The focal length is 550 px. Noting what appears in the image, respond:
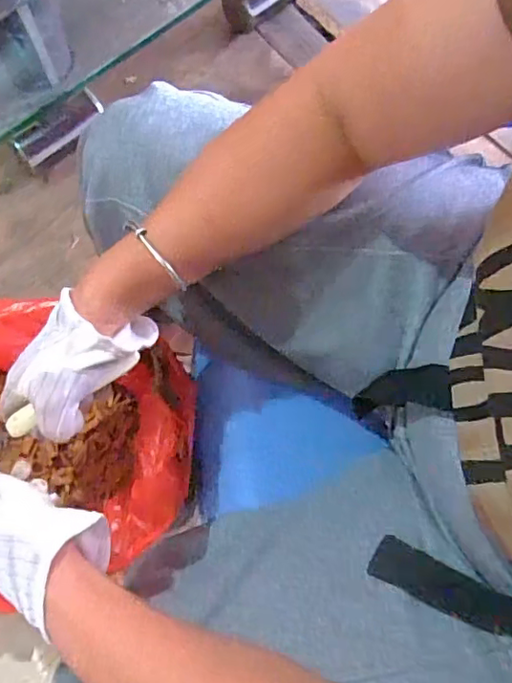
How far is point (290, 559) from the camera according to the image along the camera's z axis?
1.495ft

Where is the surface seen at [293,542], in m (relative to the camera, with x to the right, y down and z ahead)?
(0.025, 0.152, 0.470)

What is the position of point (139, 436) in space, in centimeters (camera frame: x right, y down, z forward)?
(-11.8, 9.0, 56.0)

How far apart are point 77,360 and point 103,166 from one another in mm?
164

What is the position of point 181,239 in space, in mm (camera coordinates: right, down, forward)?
(-55, -75, 387)

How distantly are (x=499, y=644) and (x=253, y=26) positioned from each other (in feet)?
3.125

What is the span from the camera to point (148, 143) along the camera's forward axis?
1.344ft

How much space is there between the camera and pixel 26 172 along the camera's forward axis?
895 millimetres

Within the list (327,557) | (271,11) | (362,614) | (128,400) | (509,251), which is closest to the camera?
(509,251)

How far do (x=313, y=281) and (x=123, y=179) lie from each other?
17.7 centimetres

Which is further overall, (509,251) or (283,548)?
(283,548)

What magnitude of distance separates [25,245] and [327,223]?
2.227 feet

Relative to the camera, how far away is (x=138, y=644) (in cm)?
33.9

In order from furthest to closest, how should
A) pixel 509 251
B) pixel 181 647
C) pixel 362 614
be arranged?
pixel 362 614 > pixel 181 647 > pixel 509 251

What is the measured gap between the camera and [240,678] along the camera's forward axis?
13.39 inches

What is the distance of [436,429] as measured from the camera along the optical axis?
0.400m

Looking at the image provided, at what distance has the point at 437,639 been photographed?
1.302 feet

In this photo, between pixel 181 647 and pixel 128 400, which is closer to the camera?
pixel 181 647

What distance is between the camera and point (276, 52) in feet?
3.256

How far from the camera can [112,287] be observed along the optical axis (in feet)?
1.209

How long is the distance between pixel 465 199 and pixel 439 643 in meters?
0.309

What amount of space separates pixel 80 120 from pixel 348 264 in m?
0.616

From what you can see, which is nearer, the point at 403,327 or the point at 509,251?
the point at 509,251
